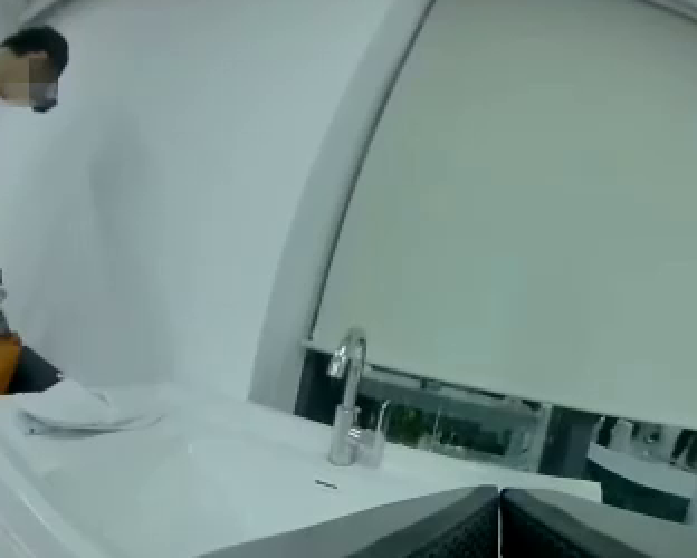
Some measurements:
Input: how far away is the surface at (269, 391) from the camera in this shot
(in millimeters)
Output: 753 millimeters
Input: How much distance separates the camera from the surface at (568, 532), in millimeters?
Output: 54 millimeters
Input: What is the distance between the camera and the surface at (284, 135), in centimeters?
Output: 86.6 centimeters
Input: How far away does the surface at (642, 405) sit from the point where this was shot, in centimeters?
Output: 57.2 centimeters
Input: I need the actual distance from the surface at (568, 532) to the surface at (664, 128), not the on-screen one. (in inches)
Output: 46.8 inches
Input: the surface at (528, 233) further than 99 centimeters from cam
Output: no
